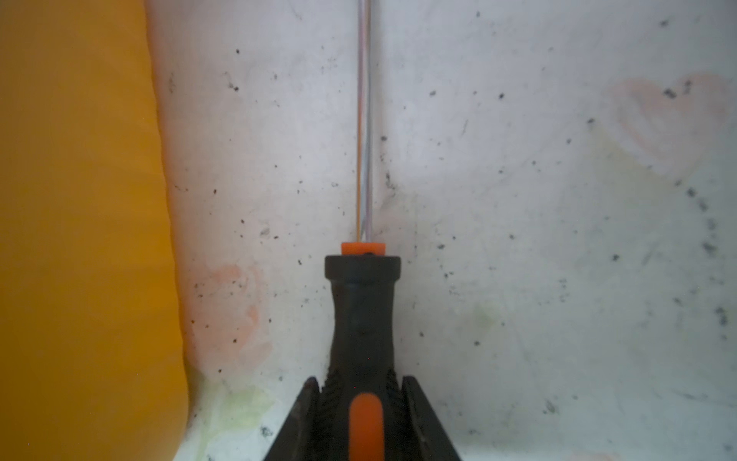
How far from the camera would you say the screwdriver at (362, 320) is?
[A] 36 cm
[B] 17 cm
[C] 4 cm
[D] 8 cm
D
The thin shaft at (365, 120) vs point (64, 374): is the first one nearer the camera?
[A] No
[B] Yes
A
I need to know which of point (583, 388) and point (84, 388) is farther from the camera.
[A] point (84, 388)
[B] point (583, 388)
B
